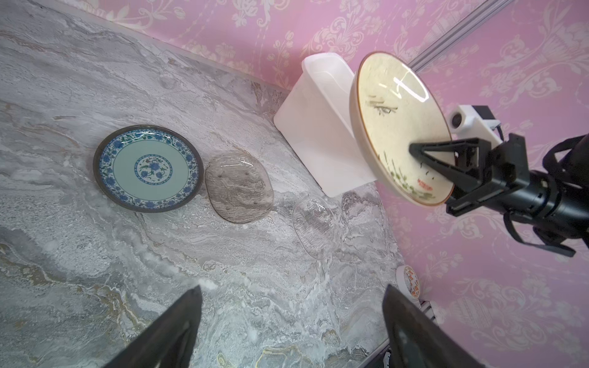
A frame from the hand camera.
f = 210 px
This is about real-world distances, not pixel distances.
Input: How far is it from the spot at [235, 287] over to the spot at [396, 49]?
Output: 0.792m
Input: Point to a teal plate.
Output: [148, 168]
Input: How much distance separates the camera from the spot at [64, 311]?
Output: 0.240m
